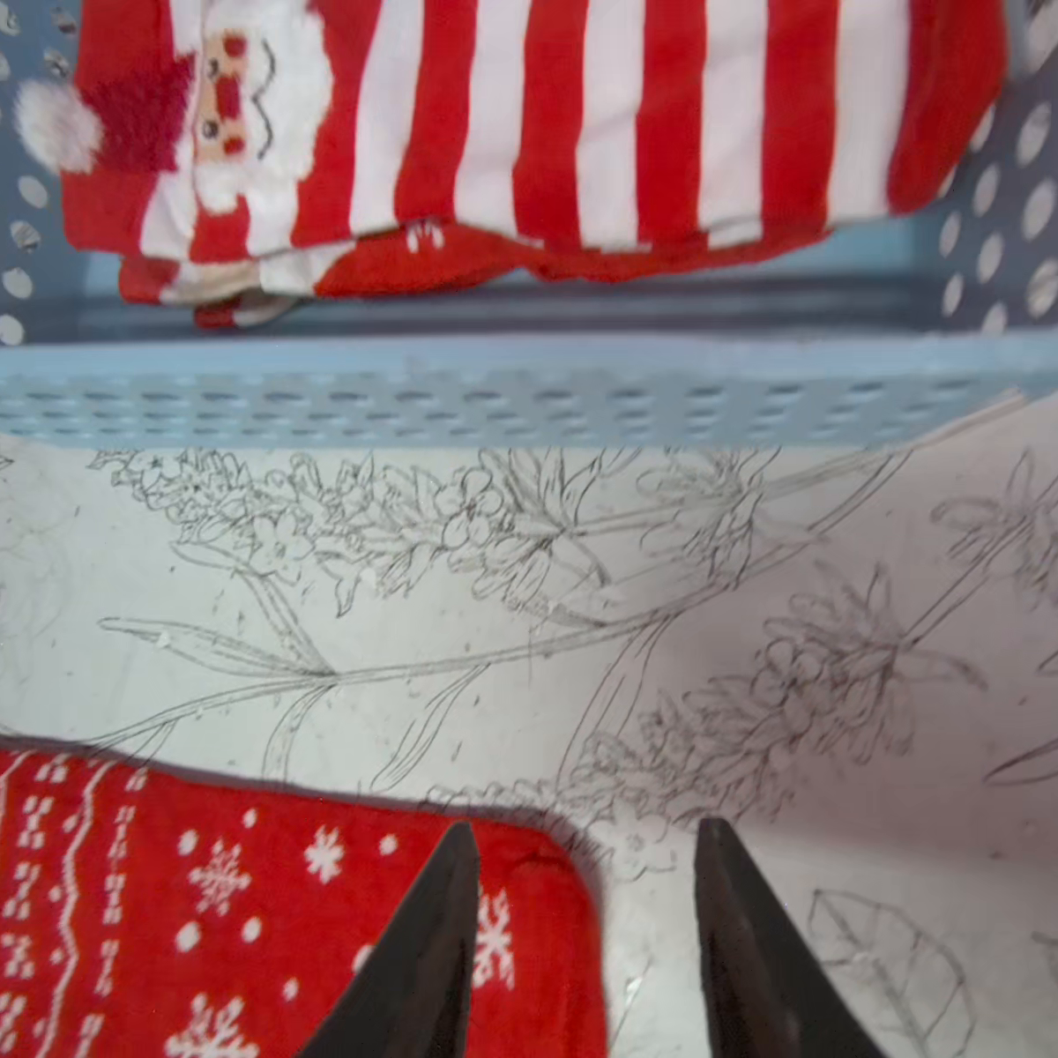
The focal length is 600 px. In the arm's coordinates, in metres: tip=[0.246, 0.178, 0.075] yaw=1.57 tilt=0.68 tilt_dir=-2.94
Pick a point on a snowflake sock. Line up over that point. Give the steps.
Snowflake sock: pixel (38, 905)
Where the gripper would land: (627, 774)
Error right in the picture ≈ -0.166 m
Error up in the picture ≈ -0.038 m
Picture right, in the arm's axes = (cos(yaw), sin(yaw)) = (cos(1.57), sin(1.57)) = (0.001, 1.000)
Picture up, in the arm's axes = (-sin(yaw), cos(yaw)) = (-1.000, 0.001)
Move = error right × picture right + error up × picture up = -0.166 × (0.001, 1.000) + (-0.038) × (-1.000, 0.001) = (0.038, -0.166) m
Target = tip + move = (0.246, 0.178) + (0.038, -0.166) = (0.284, 0.012) m
Length of the move = √(0.038² + (-0.166)²) = 0.170 m
Lined up to begin with (within 0.02 m)? 0.170 ≥ 0.02, so no
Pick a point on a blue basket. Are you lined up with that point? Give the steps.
Blue basket: pixel (926, 277)
Where the gripper would land: (627, 774)
Error right in the picture ≈ 0.082 m
Error up in the picture ≈ 0.122 m
Picture right, in the arm's axes = (cos(yaw), sin(yaw)) = (cos(1.57), sin(1.57)) = (0.001, 1.000)
Picture up, in the arm's axes = (-sin(yaw), cos(yaw)) = (-1.000, 0.001)
Move = error right × picture right + error up × picture up = 0.082 × (0.001, 1.000) + 0.122 × (-1.000, 0.001) = (-0.122, 0.082) m
Target = tip + move = (0.246, 0.178) + (-0.122, 0.082) = (0.124, 0.260) m
Length of the move = √((-0.122)² + 0.082²) = 0.147 m
Lined up (within 0.02 m)? 0.147 ≥ 0.02, so no
